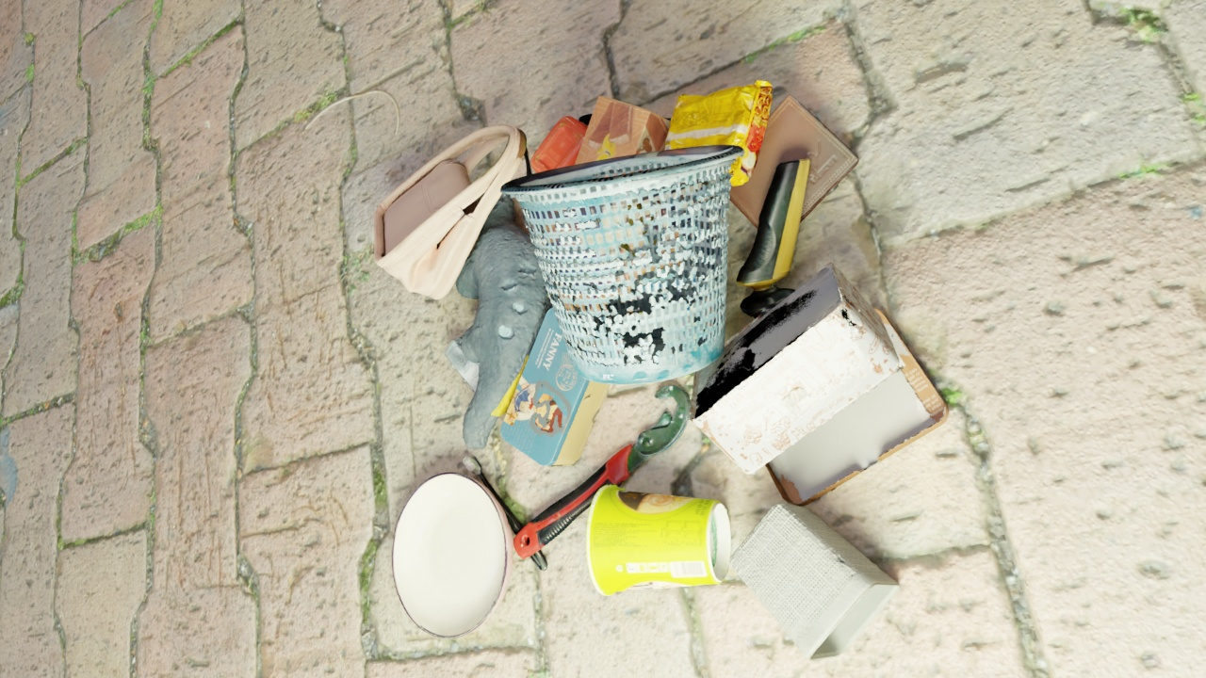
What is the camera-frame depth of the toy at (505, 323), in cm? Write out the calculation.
Edges: (505, 198), (470, 448)
Physical size parallel to the image plane ~ 30.7 cm
Size in the image = sqrt((505 - 470)**2 + (448 - 198)**2) = 252 px
Focal length ~ 860 px
Distance from the camera = focal length * physical size / size in the image = 860 * 30.7 / 252 = 104.8 cm
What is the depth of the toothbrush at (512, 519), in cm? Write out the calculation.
Edges: (465, 455), (547, 567)
Physical size parallel to the image plane ~ 16.5 cm
Size in the image = sqrt((547 - 465)**2 + (567 - 455)**2) = 139 px
Distance from the camera = focal length * physical size / size in the image = 860 * 16.5 / 139 = 102.1 cm
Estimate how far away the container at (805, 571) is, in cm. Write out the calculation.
Edges: (748, 535), (862, 631)
Physical size parallel to the image plane ~ 13.5 cm
Size in the image = sqrt((862 - 748)**2 + (631 - 535)**2) = 149 px
Distance from the camera = focal length * physical size / size in the image = 860 * 13.5 / 149 = 77.9 cm
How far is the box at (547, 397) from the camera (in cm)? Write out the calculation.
Edges: (553, 310), (501, 436)
Physical size parallel to the image plane ~ 15.5 cm
Size in the image = sqrt((553 - 501)**2 + (436 - 310)**2) = 136 px
Distance from the camera = focal length * physical size / size in the image = 860 * 15.5 / 136 = 98.0 cm
